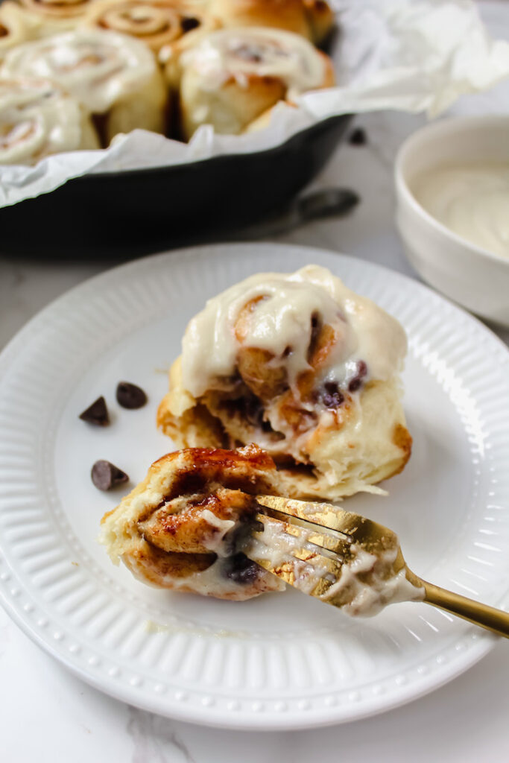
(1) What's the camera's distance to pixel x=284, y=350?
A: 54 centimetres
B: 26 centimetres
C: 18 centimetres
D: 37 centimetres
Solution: D: 37 centimetres
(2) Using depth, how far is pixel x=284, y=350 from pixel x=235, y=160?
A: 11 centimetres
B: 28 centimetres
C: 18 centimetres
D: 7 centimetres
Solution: A: 11 centimetres
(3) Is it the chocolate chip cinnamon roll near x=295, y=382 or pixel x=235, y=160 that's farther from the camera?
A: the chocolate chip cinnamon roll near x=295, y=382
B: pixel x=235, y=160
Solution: B: pixel x=235, y=160
